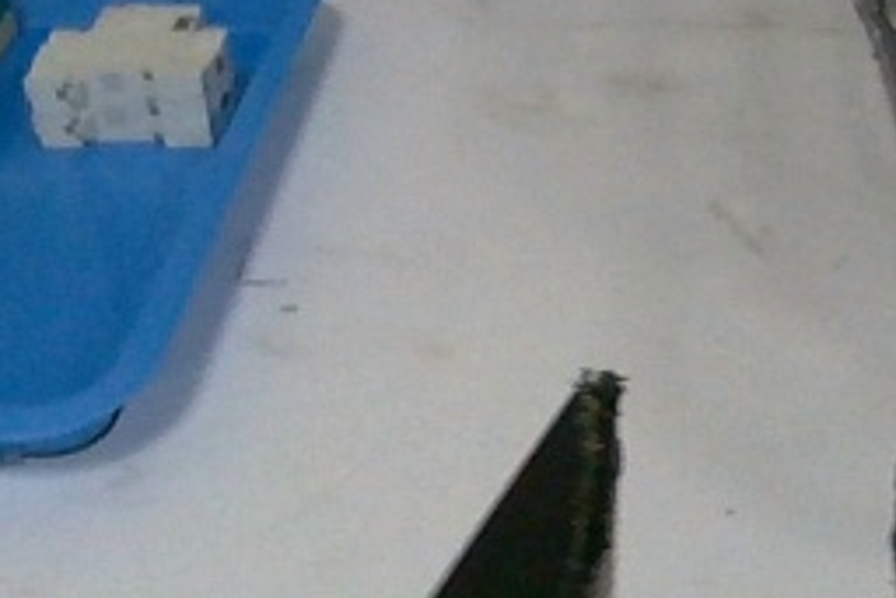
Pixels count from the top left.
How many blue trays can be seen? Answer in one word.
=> One
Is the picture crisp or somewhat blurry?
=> Somewhat blurry
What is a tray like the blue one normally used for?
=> Holding or carrying items
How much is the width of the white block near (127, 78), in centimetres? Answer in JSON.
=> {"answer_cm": 8.3}
